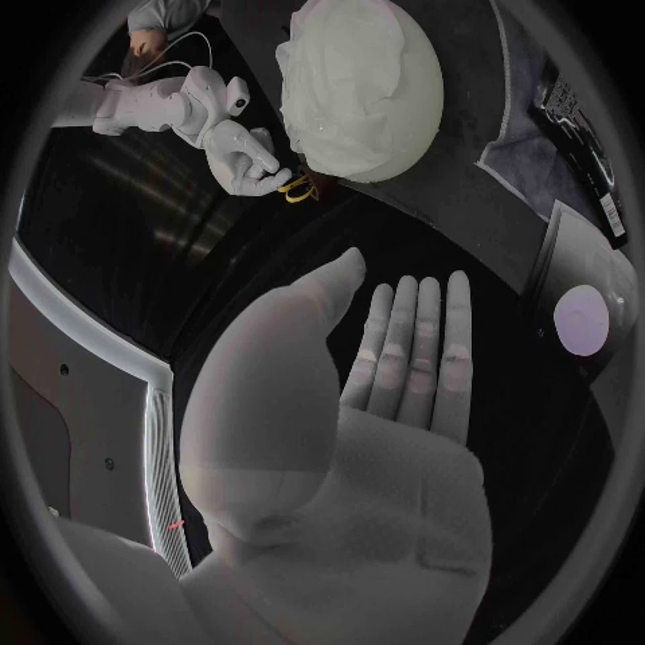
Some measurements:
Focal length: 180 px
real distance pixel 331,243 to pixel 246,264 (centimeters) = 60.5
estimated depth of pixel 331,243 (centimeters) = 85.6
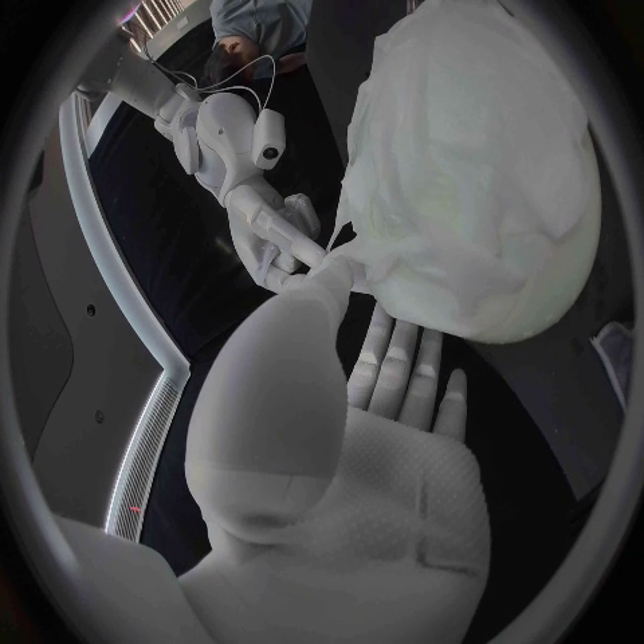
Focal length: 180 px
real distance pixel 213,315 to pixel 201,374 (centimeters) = 39.0
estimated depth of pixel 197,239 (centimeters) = 93.9
